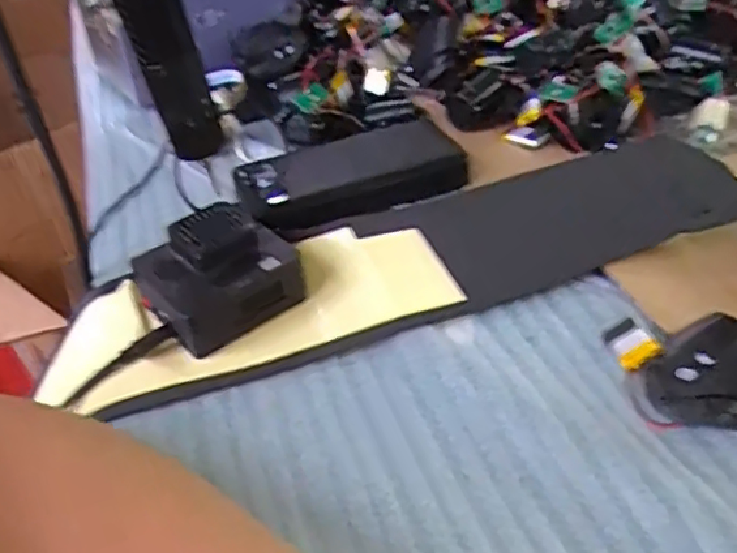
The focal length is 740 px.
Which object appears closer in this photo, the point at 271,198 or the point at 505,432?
the point at 505,432

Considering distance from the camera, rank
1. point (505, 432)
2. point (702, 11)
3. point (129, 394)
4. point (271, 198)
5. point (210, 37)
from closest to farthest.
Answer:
point (505, 432) → point (129, 394) → point (271, 198) → point (702, 11) → point (210, 37)

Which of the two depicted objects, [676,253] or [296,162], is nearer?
[676,253]

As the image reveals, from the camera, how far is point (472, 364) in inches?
14.84

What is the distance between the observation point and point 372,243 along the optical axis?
461mm

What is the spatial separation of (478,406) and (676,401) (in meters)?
0.090

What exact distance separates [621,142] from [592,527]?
312mm

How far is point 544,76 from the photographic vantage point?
580 mm

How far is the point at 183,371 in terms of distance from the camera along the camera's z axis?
0.393m

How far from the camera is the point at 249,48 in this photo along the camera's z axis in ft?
2.088

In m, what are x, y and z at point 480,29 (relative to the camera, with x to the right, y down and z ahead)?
(0.098, -0.215, 0.640)

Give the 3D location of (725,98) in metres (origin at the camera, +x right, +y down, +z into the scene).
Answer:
(0.267, -0.133, 0.548)

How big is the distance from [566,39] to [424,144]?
15.7 cm

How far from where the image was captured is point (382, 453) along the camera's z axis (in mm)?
340

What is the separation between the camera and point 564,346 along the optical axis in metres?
0.384

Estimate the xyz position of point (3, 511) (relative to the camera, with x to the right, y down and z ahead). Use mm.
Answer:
(-128, 83, 259)

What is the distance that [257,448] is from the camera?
34.5 centimetres

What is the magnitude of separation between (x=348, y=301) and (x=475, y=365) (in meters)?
0.084

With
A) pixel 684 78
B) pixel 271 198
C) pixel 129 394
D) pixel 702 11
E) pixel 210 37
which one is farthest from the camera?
pixel 210 37

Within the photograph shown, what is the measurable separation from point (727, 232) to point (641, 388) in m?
0.142

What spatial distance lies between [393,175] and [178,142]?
14.5 centimetres

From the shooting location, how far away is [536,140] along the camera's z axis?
0.547m

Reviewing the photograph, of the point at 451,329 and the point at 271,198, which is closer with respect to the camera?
the point at 451,329
